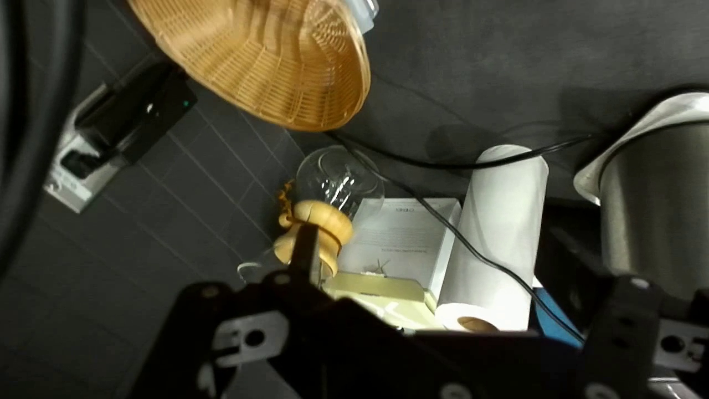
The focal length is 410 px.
What's the distance from my viewpoint to point column 300, row 245?
approximately 0.137m
How far is point column 310, row 133 away from point column 300, row 245?
approximately 0.482m
Compute the norm of the vector from point column 620, row 170 to point column 400, row 286.
approximately 0.275m
State how much farther from the camera point column 457, row 273 is than point column 673, row 238.
approximately 0.074m
Which object has the greater depth, point column 620, row 170 or point column 310, row 133?
point column 310, row 133
In this photo, does point column 400, row 286 lie less than 0.2m from the point the shot was taken from?
nope
